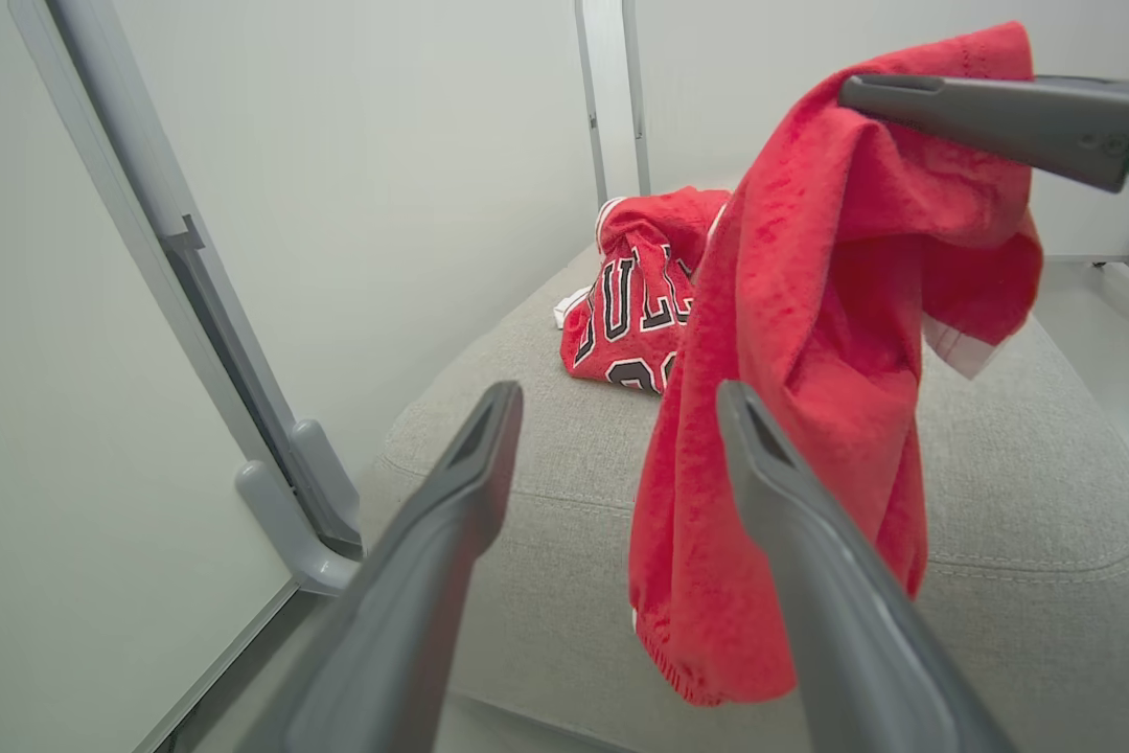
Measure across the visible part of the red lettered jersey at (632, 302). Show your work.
Actual span ≈ 13.9 cm
Opposite edges: (607, 380), (667, 194)
Span in the image = √((667 − 607)² + (380 − 194)²) = 195 px
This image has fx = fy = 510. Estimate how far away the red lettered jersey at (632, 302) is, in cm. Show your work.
Depth = focal length × actual span / span in the image = 510 × 13.9 / 195 = 36.4 cm
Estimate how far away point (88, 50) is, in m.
0.404
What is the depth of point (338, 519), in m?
0.664
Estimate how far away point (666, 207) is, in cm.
35.6
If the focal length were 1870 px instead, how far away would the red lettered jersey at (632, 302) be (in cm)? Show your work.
Depth = focal length × actual span / span in the image = 1870 × 13.9 / 195 = 133.3 cm
